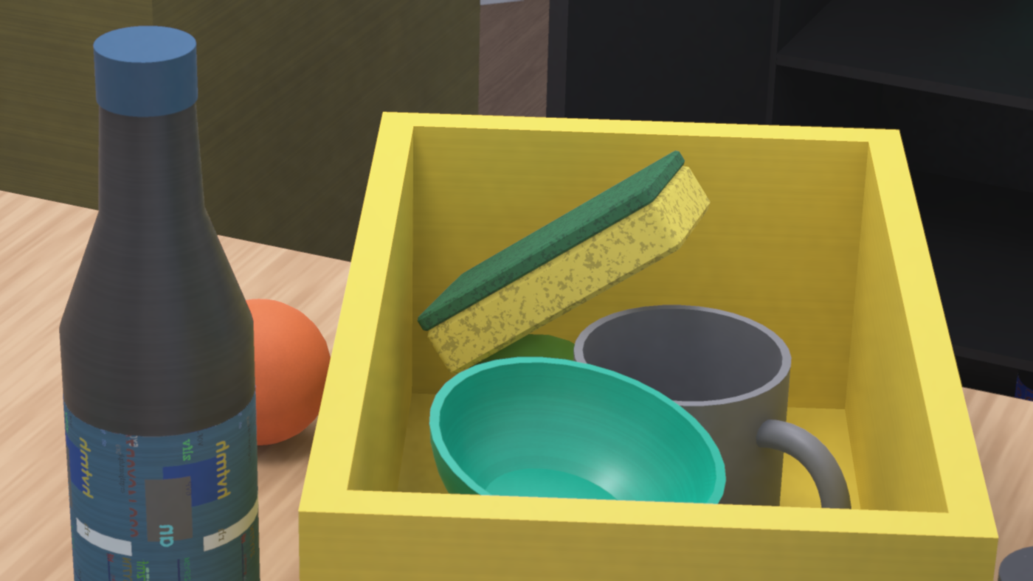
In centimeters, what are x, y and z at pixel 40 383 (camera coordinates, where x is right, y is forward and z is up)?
(-19.3, 106.9, -3.8)

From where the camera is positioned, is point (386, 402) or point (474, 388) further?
point (386, 402)

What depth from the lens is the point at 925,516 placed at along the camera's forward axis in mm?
759

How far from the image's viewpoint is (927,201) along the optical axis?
212.8 centimetres

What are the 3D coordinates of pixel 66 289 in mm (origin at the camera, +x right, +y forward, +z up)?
(-196, 1147, 0)

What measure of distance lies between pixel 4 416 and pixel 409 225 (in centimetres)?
18.3

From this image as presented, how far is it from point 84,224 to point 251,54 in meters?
0.794

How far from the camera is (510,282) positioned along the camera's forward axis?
94.0cm

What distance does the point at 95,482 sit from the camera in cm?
81.4

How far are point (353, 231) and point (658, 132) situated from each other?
1.236m

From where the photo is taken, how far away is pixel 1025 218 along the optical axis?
82.77 inches

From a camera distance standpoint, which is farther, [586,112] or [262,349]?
[586,112]

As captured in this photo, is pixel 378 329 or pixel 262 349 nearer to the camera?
pixel 378 329

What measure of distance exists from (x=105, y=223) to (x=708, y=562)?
20.7cm

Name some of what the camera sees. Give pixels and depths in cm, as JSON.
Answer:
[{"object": "bottle", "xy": [157, 343], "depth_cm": 78.9}, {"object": "sponge", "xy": [565, 263], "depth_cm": 93.3}]

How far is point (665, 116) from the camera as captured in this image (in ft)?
5.779

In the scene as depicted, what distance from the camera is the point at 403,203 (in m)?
0.972

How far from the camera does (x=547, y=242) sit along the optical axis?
0.934m
